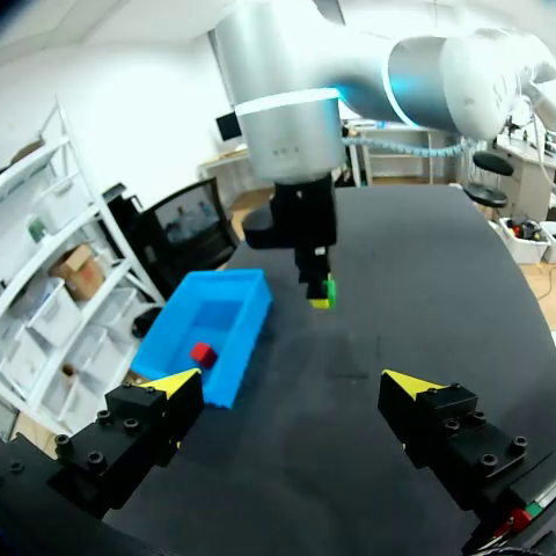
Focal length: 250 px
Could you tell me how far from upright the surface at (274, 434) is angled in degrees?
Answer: 90
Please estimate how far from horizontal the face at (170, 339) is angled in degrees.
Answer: 84
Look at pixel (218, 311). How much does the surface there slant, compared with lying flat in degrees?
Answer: 2
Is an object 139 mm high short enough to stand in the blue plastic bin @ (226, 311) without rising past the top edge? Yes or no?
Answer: No
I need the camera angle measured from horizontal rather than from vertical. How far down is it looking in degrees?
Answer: 37
